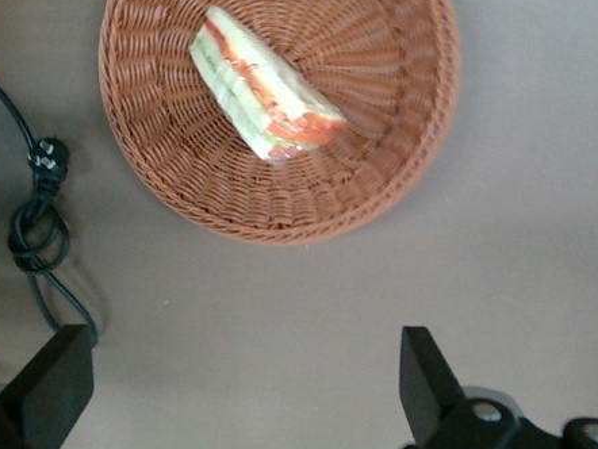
Along the gripper's own axes, the round reddish-brown basket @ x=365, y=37 is offset from the fingertips by 3.1 inches to the right, 4.4 inches up and 12.2 inches forward.
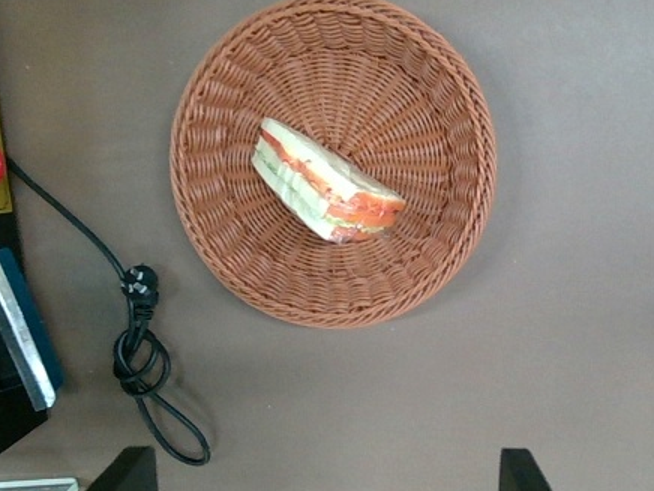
Along the gripper's own axes, the sandwich is offset from the fingertips by 1.1 inches to the left, 2.8 inches up and 12.5 inches forward.
